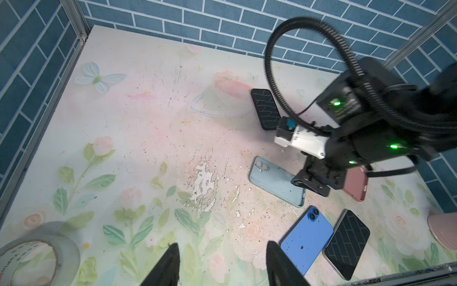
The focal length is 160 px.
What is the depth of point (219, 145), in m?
0.42
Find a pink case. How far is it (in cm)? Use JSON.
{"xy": [356, 182], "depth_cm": 47.8}
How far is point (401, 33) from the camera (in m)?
0.62
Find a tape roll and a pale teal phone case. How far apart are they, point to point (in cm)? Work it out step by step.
Tape roll: pixel (67, 247), depth ≈ 25.1 cm
Pale teal phone case: pixel (269, 176), depth ≈ 41.6 cm
Offset in the image plane ≈ 37.5 cm
Depth offset = 41.6 - 25.1 = 16.5 cm
Straight-line distance = √(offset in the image plane² + depth offset²) = √(37.5² + 16.5²) = 41.0 cm
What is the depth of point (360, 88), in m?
0.17
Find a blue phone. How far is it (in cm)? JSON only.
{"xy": [302, 244], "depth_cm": 35.5}
